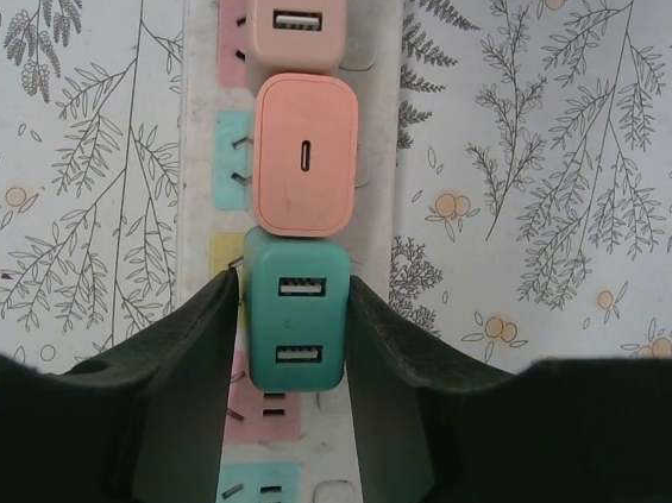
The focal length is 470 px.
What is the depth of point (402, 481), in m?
0.071
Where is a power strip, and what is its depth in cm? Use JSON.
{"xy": [377, 178], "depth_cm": 17.0}
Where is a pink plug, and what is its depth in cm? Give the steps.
Pixel: (294, 0)
Endpoints: (248, 3), (346, 6)
Apparent size = √((346 - 248)² + (6 - 3)²) = 98 px
Real size ≈ 2.5 cm
Distance from the camera = focal length × real size / apparent size = 470 × 2.5 / 98 = 12.0 cm
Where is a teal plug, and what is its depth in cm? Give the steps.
Pixel: (296, 328)
Endpoints: (296, 239), (296, 391)
Apparent size = 391 - 239 = 152 px
Real size ≈ 4.0 cm
Distance from the camera = focal length × real size / apparent size = 470 × 4.0 / 152 = 12.4 cm
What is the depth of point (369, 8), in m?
0.165
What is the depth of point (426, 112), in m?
0.203
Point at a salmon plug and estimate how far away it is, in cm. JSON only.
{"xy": [306, 155], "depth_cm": 12.3}
